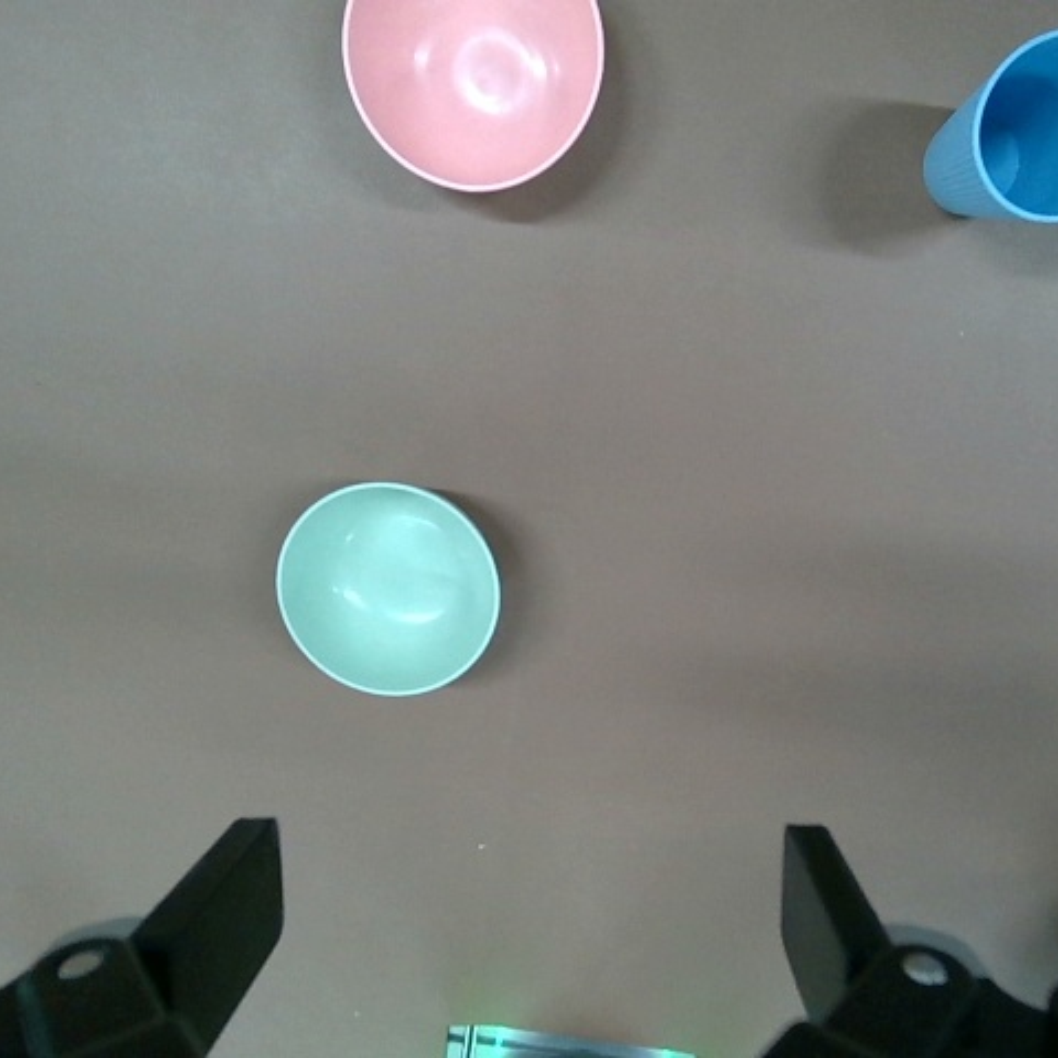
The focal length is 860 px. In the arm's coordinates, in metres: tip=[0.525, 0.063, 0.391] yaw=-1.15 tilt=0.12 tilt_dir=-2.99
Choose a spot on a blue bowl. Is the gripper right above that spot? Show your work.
Blue bowl: at (386, 574)
Where the gripper would land: (591, 486)
Error right in the image: about -0.135 m
Error up in the image: about -0.056 m
Image right, in the arm's axes = (cos(yaw), sin(yaw)) = (cos(-1.15), sin(-1.15)) = (0.408, -0.913)
Image up, in the arm's axes = (-sin(yaw), cos(yaw)) = (0.913, 0.408)
Move = error right * image right + error up * image up = -0.135 * (0.408, -0.913) + (-0.056) * (0.913, 0.408) = (-0.106, 0.100) m
Goal = tip + move = (0.525, 0.063) + (-0.106, 0.100) = (0.419, 0.163) m
Distance to move = sqrt((-0.106)^2 + 0.100^2) = 0.146 m
Lined up (within 0.02 m)? 0.146 >= 0.02, so no
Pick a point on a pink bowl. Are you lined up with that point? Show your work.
Pink bowl: at (474, 89)
Where the gripper would land: (591, 486)
Error right in the image: about -0.061 m
Error up in the image: about 0.232 m
Image right, in the arm's axes = (cos(yaw), sin(yaw)) = (cos(-1.15), sin(-1.15)) = (0.408, -0.913)
Image up, in the arm's axes = (-sin(yaw), cos(yaw)) = (0.913, 0.408)
Move = error right * image right + error up * image up = -0.061 * (0.408, -0.913) + 0.232 * (0.913, 0.408) = (0.187, 0.150) m
Goal = tip + move = (0.525, 0.063) + (0.187, 0.150) = (0.712, 0.213) m
Distance to move = sqrt(0.187^2 + 0.150^2) = 0.240 m
Lined up (within 0.02 m)? 0.240 >= 0.02, so no
